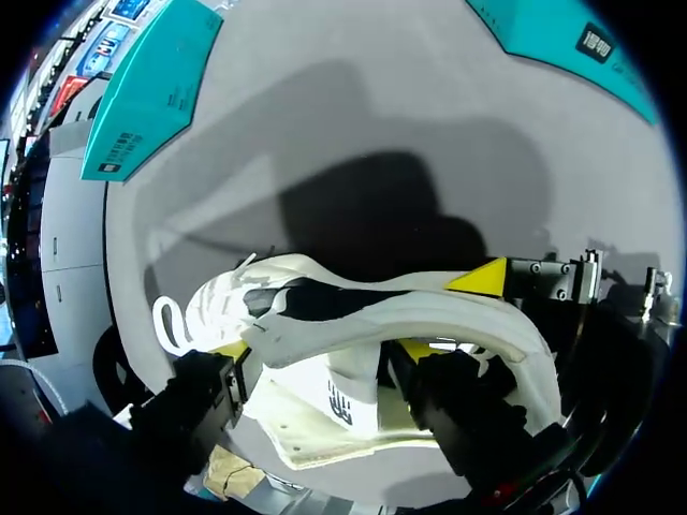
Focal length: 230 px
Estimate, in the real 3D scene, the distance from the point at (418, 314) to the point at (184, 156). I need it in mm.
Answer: 345 millimeters.
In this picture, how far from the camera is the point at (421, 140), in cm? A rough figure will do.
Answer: 15 centimeters.
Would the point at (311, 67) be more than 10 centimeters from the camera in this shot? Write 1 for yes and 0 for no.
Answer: 1
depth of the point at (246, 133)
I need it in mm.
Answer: 207 millimeters.
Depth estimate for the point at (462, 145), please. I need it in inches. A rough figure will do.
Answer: 5 inches.
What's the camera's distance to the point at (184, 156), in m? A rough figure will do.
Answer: 0.25 meters.
